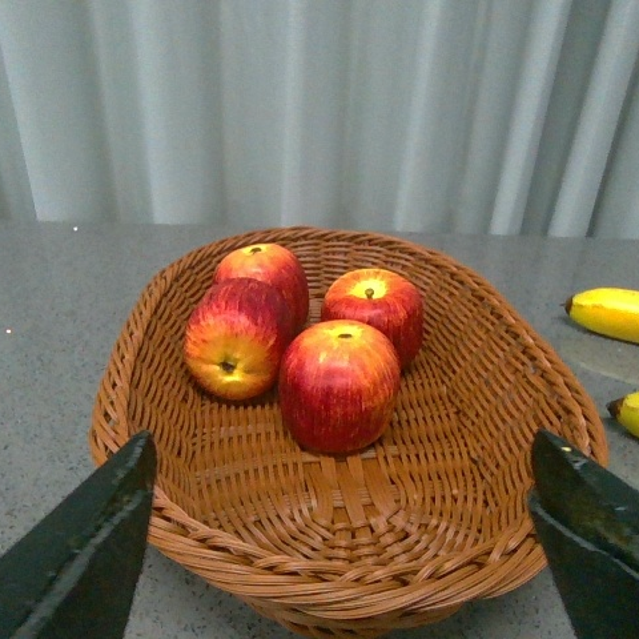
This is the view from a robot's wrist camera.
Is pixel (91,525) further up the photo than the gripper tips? no
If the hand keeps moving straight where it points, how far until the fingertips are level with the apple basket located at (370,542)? about 8.6 cm
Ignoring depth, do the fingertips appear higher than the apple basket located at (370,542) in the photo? yes
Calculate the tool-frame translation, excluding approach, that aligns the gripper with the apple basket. right by 3.1 cm / down by 14.0 cm
